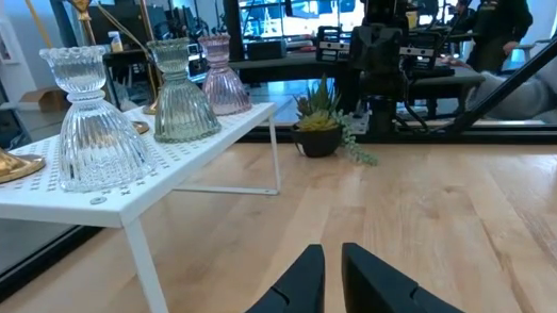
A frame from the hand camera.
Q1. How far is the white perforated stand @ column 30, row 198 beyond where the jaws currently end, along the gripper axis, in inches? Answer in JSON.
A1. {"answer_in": 4.8}

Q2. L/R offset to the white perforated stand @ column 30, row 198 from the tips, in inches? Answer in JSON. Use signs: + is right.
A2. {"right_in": -7.6}

